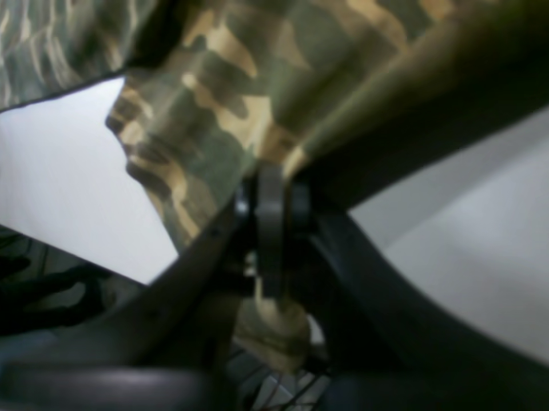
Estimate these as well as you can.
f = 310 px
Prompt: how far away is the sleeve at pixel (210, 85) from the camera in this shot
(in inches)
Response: The sleeve at pixel (210, 85) sits about 5.6 inches away.

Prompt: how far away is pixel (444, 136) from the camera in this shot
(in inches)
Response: Pixel (444, 136) sits about 3.7 inches away.

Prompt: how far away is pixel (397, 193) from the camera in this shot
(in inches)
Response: Pixel (397, 193) sits about 4.1 inches away.

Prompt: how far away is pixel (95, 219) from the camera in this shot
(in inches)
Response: Pixel (95, 219) sits about 8.2 inches away.

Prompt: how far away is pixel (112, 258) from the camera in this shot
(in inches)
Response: Pixel (112, 258) sits about 7.9 inches away.

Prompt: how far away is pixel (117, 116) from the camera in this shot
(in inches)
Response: Pixel (117, 116) sits about 7.1 inches away.

